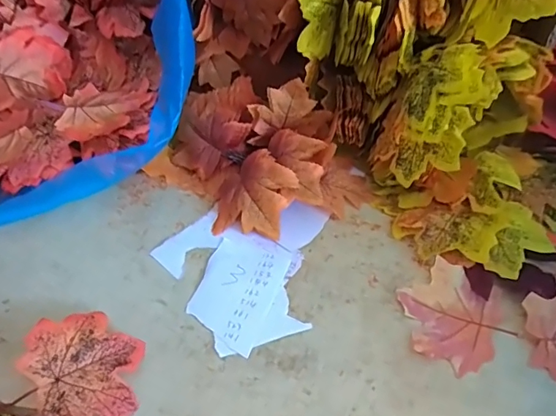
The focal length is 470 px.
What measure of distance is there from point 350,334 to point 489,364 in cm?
10.5

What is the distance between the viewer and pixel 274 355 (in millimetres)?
359

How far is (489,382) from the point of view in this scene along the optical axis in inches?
13.55

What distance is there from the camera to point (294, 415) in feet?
1.082

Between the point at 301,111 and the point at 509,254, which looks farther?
the point at 301,111

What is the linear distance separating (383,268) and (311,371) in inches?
4.52

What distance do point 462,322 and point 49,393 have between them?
31.1 cm

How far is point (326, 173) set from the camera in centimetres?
48.3

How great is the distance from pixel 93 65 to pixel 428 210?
1.379 feet

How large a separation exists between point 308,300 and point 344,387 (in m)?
0.077

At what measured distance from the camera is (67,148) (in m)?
0.473

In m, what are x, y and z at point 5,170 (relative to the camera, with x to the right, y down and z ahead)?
(-0.260, -0.035, 0.450)

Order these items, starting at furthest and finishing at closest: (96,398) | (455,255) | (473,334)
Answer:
(455,255)
(473,334)
(96,398)

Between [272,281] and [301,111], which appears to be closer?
[272,281]

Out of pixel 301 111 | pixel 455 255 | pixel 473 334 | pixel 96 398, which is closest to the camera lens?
pixel 96 398

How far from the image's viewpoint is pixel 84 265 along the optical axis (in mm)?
412

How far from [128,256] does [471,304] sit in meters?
0.298

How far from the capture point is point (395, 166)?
1.415 ft

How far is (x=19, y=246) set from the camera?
416mm

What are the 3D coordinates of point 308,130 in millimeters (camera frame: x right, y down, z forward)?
(32, -82, 494)

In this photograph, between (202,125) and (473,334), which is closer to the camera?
(473,334)

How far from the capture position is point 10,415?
331mm

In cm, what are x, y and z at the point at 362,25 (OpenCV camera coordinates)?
(7.4, -16.0, 41.1)
